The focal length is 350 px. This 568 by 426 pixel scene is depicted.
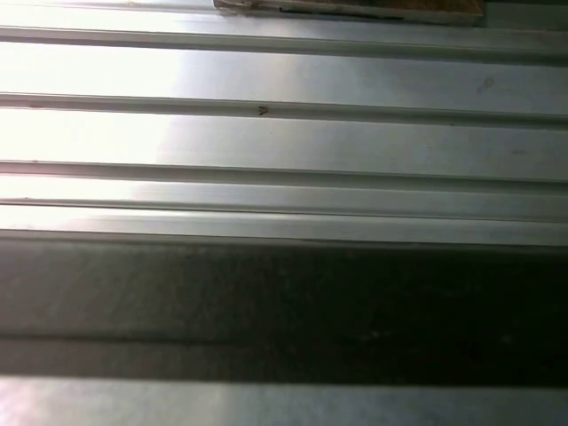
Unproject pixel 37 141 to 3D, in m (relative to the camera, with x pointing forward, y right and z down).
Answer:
(0.205, -0.143, -0.044)

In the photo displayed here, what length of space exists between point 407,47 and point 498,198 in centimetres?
10.6

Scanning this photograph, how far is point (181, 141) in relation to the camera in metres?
0.207

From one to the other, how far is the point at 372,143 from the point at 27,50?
8.33 inches

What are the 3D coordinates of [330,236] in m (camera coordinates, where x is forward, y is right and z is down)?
(0.209, 0.029, 0.012)

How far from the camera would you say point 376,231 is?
0.209m

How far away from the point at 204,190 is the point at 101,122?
72 mm

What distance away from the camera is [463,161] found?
0.209 meters

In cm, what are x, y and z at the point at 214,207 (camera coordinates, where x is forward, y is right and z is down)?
(20.9, -4.0, -0.6)

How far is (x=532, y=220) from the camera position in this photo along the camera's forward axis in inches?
8.28

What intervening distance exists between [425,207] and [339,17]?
0.126 meters

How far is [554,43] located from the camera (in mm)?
214

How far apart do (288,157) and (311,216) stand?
0.121 ft

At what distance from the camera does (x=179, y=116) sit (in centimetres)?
20.8

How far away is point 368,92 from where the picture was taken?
0.210m

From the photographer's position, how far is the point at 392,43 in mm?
211

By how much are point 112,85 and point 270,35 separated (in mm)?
99

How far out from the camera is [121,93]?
8.13 inches
